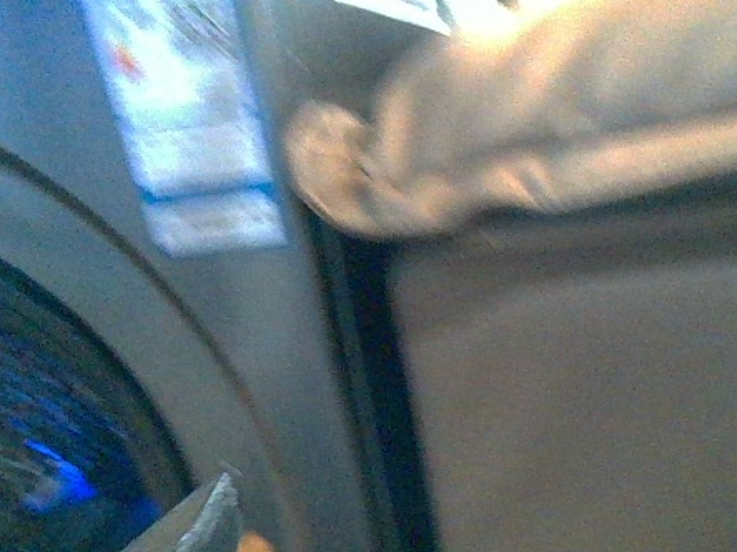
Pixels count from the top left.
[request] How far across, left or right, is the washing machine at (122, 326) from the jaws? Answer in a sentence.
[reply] Taken left-right from the claw, the washing machine at (122, 326) is located 6.7 inches to the left.
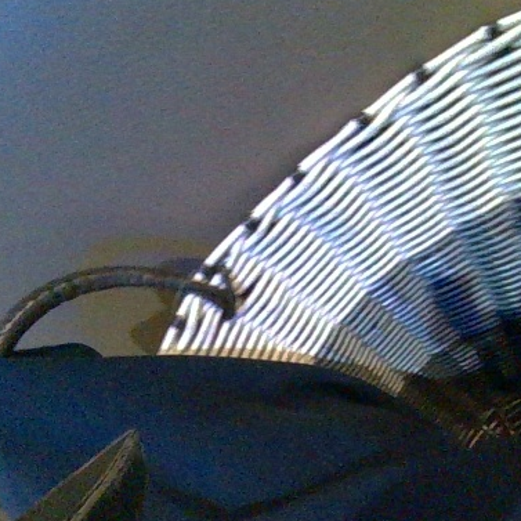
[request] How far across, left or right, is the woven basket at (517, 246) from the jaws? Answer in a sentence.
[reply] Taken left-right from the claw, the woven basket at (517, 246) is located 5.4 inches to the right.
